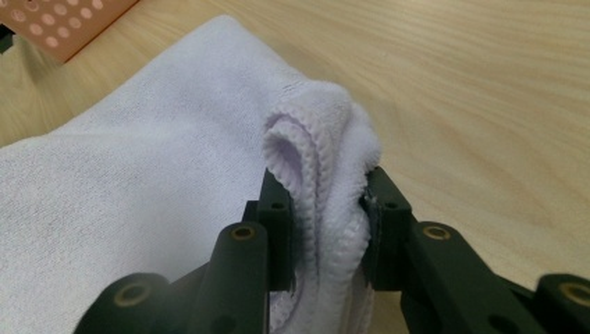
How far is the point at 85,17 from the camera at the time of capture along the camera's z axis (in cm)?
31.2

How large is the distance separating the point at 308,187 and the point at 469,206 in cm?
7.6

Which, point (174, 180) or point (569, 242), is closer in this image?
point (569, 242)

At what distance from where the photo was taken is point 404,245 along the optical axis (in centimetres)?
7.4

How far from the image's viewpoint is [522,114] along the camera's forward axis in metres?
0.131

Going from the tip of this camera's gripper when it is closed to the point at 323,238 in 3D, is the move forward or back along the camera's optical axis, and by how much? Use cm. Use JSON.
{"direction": "back", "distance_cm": 2.8}

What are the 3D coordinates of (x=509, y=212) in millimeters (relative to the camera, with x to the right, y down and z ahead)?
(83, 18, 115)

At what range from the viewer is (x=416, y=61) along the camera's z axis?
16.4cm

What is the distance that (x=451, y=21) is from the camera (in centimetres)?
16.9

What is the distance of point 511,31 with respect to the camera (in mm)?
152

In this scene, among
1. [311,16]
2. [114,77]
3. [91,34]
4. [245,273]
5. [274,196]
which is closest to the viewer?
[245,273]

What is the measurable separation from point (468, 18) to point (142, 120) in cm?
19.2

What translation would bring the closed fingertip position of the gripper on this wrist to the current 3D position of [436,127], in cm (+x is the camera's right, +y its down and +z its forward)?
(5.8, -2.5, 3.0)

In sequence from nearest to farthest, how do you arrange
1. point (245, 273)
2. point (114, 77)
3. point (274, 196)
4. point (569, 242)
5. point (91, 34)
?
1. point (245, 273)
2. point (274, 196)
3. point (569, 242)
4. point (114, 77)
5. point (91, 34)

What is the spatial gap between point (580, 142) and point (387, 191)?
95 mm

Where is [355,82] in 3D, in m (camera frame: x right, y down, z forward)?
(0.035, -0.048, 0.172)

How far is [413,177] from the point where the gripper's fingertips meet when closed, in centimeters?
5.0

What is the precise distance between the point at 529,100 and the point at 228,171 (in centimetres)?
14.2

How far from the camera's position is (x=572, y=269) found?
0.332 ft

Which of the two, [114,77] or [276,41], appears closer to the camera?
[276,41]

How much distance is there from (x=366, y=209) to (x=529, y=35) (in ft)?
0.449

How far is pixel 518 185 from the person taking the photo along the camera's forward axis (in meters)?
0.118

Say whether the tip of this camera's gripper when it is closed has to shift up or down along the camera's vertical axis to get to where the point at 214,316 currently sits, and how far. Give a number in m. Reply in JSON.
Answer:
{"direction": "down", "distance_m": 0.017}

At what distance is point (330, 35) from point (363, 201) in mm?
145

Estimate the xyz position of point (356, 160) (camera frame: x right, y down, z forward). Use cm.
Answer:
(1.9, -0.2, 9.5)

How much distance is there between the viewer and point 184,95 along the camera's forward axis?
6.89 inches

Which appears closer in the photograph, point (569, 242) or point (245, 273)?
point (245, 273)
